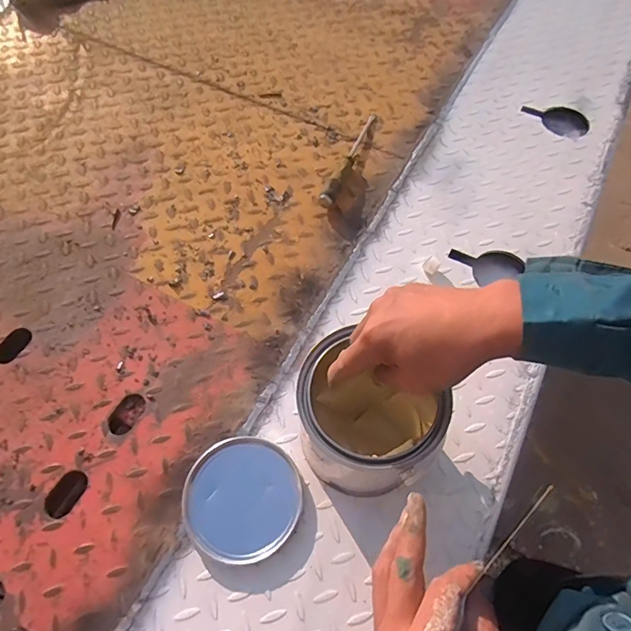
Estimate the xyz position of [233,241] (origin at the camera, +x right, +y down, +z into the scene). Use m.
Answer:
(-0.129, -0.116, 0.718)

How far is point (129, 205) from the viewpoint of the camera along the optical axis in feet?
2.46

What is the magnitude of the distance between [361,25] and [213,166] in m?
0.53

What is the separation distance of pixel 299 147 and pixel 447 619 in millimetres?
733

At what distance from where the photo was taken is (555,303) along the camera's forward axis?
0.33 m

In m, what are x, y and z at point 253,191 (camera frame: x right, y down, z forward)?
(-0.106, -0.211, 0.770)

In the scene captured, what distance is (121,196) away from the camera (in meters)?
0.76

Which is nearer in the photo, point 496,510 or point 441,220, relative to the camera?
point 496,510

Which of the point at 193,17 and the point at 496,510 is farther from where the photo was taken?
the point at 193,17

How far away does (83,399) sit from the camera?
23.24 inches

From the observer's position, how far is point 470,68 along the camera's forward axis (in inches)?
37.40

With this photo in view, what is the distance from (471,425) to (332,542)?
224 mm

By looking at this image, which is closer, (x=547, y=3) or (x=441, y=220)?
(x=441, y=220)

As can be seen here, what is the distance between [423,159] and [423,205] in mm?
121

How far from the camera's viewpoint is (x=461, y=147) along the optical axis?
2.718 feet

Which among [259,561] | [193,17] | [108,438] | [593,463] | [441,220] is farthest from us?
[593,463]

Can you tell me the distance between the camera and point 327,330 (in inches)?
25.47

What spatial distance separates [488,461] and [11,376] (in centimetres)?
62.6

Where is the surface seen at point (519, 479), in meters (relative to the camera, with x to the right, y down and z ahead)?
(0.632, 0.508, 1.404)

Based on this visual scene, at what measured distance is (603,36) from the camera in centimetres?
101.1

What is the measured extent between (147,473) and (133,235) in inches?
14.66

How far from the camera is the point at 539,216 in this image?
0.75m

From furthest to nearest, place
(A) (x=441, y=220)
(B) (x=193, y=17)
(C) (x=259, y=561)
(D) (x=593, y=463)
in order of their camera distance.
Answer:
(D) (x=593, y=463) → (B) (x=193, y=17) → (A) (x=441, y=220) → (C) (x=259, y=561)
